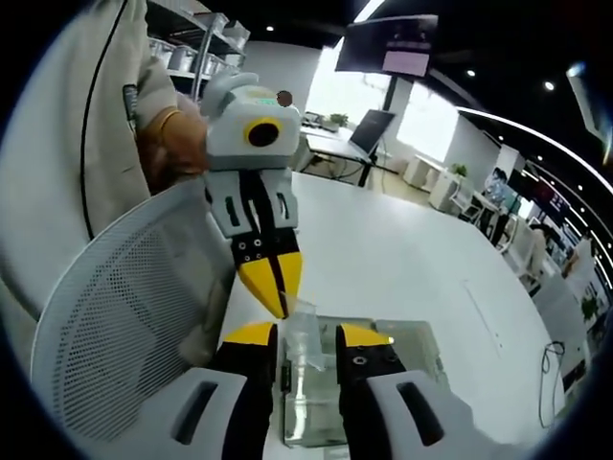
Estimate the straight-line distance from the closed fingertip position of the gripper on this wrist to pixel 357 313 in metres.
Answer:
0.202

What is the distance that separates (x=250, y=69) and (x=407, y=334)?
205.22 inches

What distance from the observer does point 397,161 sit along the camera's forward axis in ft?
14.411

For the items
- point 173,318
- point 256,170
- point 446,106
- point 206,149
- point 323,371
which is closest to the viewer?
point 206,149

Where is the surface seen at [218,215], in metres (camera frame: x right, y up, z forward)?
(-0.066, 0.014, 0.141)

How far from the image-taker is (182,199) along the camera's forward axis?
0.220 meters

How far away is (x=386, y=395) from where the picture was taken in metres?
0.046

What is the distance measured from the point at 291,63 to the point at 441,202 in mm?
4253

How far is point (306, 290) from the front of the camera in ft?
1.043

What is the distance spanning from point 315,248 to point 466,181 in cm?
362.6

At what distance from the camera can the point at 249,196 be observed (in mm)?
174

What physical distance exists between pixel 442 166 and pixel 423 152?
0.689 m

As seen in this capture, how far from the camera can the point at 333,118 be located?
286.9cm

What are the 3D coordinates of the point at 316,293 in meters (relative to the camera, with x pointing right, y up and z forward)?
(0.015, -0.096, 0.319)

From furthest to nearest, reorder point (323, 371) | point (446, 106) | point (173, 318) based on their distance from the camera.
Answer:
point (446, 106)
point (323, 371)
point (173, 318)

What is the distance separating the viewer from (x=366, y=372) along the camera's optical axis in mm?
63

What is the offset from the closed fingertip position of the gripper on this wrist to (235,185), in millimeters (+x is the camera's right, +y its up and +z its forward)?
(-62, 101, 28)

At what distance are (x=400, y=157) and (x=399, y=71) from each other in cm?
442.1

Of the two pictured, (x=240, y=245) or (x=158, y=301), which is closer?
(x=240, y=245)

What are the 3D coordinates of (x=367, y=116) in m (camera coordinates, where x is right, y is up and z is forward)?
(0.316, 0.622, 0.905)

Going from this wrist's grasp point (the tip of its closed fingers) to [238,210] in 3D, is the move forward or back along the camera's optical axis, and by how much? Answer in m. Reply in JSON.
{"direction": "forward", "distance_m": 0.023}

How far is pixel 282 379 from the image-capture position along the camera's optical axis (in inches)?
6.66

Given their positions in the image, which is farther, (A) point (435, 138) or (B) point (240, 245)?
(A) point (435, 138)

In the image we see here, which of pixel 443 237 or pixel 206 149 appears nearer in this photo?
pixel 206 149

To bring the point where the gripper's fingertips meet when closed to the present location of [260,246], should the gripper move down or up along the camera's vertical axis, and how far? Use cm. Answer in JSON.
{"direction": "up", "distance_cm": 5.3}

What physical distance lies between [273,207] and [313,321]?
0.095m

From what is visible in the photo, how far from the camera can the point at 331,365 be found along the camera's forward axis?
22.1 cm
